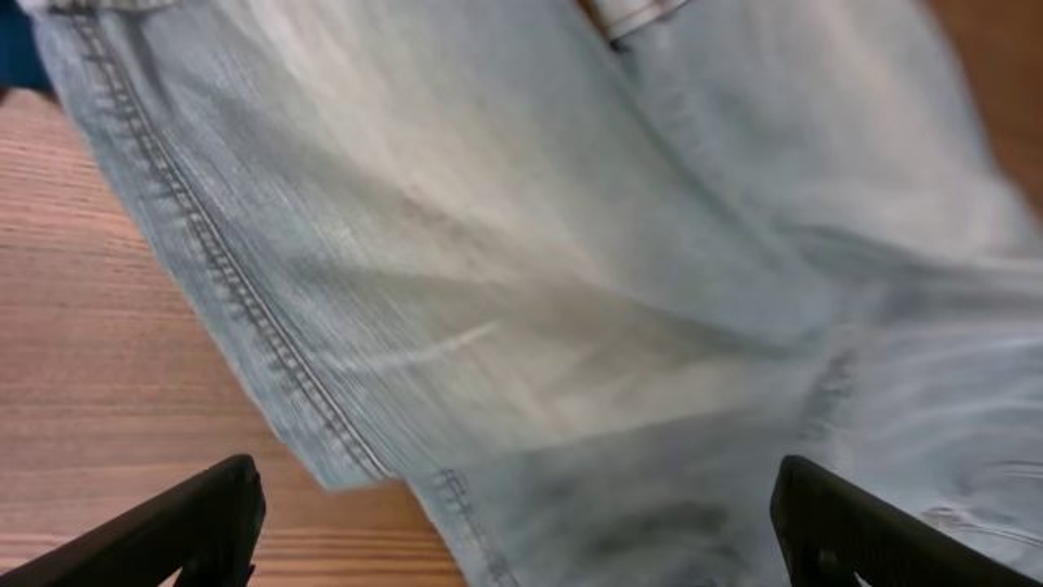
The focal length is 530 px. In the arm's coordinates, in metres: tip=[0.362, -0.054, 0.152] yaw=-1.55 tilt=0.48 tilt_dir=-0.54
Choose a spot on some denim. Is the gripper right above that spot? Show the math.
Denim: pixel (580, 274)
Where the gripper would land: (428, 343)
Gap right in the picture ≈ 0.079 m
Gap up in the picture ≈ 0.033 m
Picture right, in the arm's axes = (cos(yaw), sin(yaw)) = (cos(-1.55), sin(-1.55)) = (0.021, -1.000)
Picture up, in the arm's axes = (-sin(yaw), cos(yaw)) = (1.000, 0.021)
Move = gap right × picture right + gap up × picture up = 0.079 × (0.021, -1.000) + 0.033 × (1.000, 0.021) = (0.035, -0.078) m
Target = tip + move = (0.362, -0.054) + (0.035, -0.078) = (0.397, -0.132) m
Distance to move = √(0.035² + (-0.078)²) = 0.085 m
Lined up (within 0.02 m)? 0.085 ≥ 0.02, so no
